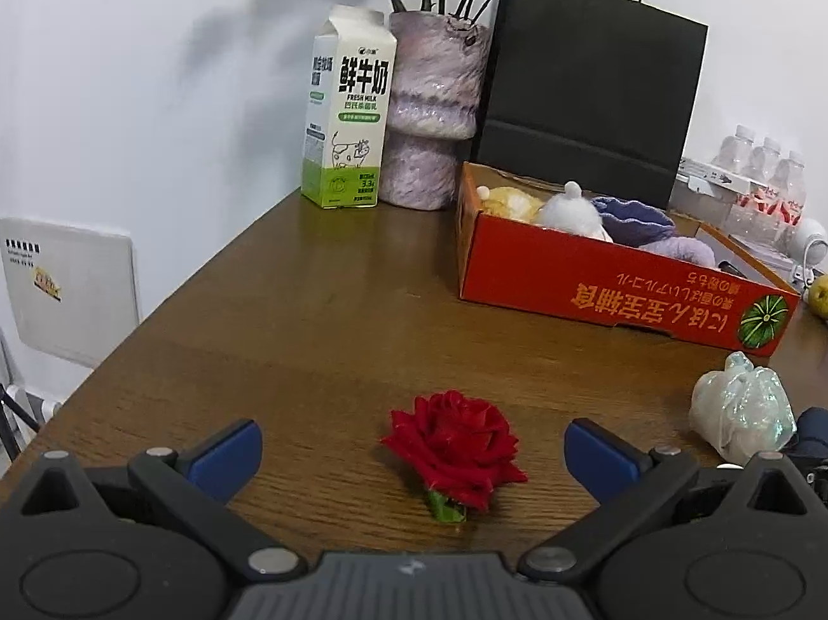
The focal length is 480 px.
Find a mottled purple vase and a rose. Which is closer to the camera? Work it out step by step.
Mottled purple vase: at (442, 53), depth: about 48.2 cm
Rose: at (456, 439), depth: about 18.3 cm
Comparison: 18.3 < 48.2
Answer: rose
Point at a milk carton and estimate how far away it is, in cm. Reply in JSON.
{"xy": [353, 47], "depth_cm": 45.1}
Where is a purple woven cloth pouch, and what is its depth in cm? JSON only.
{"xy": [629, 222], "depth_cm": 36.9}
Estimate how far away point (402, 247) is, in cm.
45.7
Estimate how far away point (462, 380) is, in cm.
27.6
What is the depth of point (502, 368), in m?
0.29
